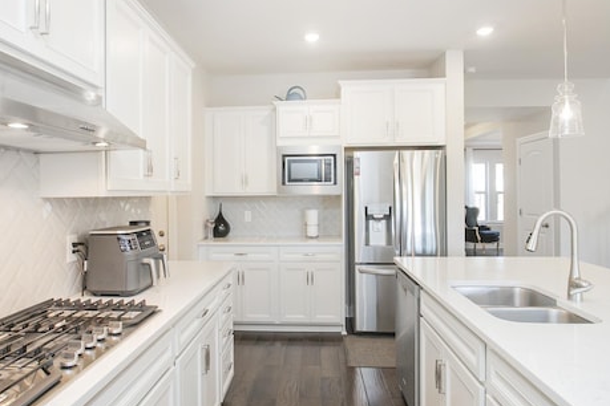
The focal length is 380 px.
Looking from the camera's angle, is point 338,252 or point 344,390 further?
point 338,252

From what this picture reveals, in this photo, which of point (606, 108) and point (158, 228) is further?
point (606, 108)

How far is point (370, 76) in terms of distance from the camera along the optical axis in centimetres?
417

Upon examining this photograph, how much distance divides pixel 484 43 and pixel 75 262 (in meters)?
3.61

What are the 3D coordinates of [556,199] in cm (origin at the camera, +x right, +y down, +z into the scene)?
(308, -5, 487)

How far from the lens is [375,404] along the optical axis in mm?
2528

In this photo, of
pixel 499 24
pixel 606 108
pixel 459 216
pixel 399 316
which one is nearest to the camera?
pixel 399 316

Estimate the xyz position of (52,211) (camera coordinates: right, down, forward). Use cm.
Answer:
(-116, 4, 171)

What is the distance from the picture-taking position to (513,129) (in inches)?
232

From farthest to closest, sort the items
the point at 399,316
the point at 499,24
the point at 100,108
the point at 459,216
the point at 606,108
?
the point at 606,108 → the point at 459,216 → the point at 499,24 → the point at 399,316 → the point at 100,108

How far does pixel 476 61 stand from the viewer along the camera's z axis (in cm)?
397

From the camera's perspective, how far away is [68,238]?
1.81m

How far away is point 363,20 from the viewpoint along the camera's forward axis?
9.54 ft

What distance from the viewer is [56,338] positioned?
1193 millimetres

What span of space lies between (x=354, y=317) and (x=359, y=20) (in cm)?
270

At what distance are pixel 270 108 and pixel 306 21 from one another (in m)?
1.14

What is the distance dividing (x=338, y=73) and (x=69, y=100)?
3313mm

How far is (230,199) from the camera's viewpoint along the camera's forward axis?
426 cm

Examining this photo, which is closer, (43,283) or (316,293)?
(43,283)

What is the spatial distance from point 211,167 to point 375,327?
7.39ft

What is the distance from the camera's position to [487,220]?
398 inches

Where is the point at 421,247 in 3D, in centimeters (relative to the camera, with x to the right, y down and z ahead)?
(107, 40, 360)

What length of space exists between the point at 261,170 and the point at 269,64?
1103 millimetres
